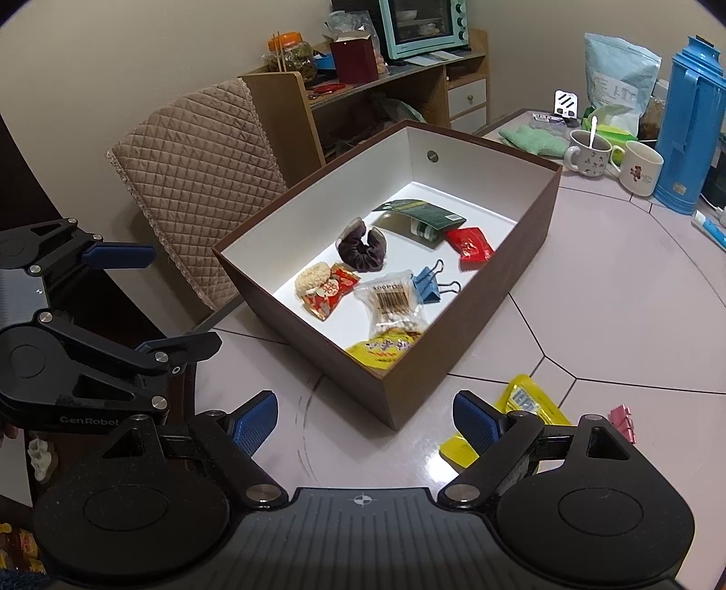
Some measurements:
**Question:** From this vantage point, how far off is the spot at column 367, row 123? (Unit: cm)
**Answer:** The camera is 119.8 centimetres from the spot at column 367, row 123.

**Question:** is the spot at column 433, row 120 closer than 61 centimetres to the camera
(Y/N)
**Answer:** N

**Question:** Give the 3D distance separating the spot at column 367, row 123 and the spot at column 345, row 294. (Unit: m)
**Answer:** Just about 1.082 metres.

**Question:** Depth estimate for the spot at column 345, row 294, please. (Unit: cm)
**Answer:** 40.9 centimetres, roughly.

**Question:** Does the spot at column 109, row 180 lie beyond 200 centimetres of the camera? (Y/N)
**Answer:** N

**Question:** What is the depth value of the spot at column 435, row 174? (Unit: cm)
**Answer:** Depth: 48.4 centimetres.

